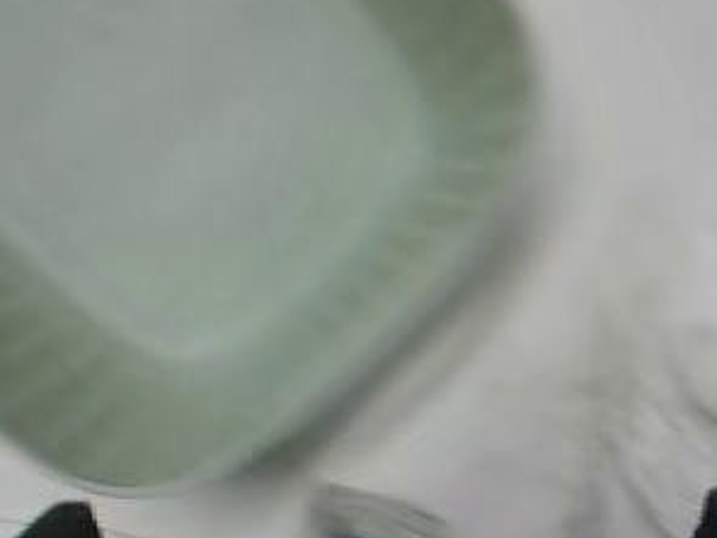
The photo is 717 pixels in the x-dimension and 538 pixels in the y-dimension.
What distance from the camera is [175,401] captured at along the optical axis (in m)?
0.320

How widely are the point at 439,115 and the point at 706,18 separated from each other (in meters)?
0.079

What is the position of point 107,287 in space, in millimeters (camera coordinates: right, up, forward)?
(-70, -5, 338)

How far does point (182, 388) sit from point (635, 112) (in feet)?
0.484

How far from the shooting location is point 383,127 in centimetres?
33.5

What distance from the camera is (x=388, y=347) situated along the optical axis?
338 mm

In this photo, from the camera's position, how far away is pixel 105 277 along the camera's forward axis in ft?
1.108

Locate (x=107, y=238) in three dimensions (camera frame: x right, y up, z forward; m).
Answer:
(-0.070, 0.008, 0.339)

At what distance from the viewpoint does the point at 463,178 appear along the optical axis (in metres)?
0.321

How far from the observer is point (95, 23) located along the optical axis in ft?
1.118

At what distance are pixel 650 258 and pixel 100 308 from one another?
6.11 inches

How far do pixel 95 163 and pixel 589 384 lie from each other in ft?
0.500

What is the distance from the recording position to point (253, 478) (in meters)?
0.340

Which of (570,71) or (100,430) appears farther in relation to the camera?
(570,71)

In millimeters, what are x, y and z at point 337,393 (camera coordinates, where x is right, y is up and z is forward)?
(-6, -36, 338)

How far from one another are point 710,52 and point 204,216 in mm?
149

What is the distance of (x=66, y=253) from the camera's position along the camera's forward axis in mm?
339

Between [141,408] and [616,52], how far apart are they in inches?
6.41

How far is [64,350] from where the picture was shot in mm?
314

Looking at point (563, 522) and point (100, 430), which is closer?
point (100, 430)
